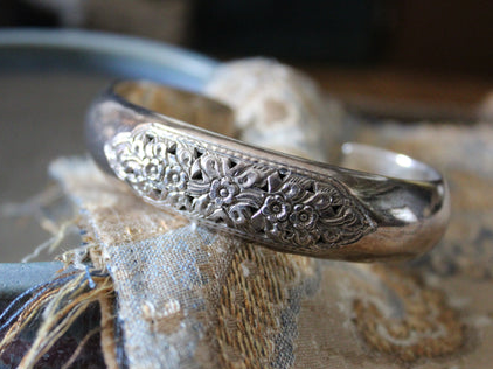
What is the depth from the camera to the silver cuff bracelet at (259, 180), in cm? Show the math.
Opposite edges: (86, 127), (444, 232)
Physical size across the view ≈ 5.5 cm
Apparent size = sqrt((444 - 86)^2 + (232 - 127)^2) = 373 px
Focal length ≈ 850 px
Depth = focal length * physical size / apparent size = 850 * 5.5 / 373 = 12.5 cm
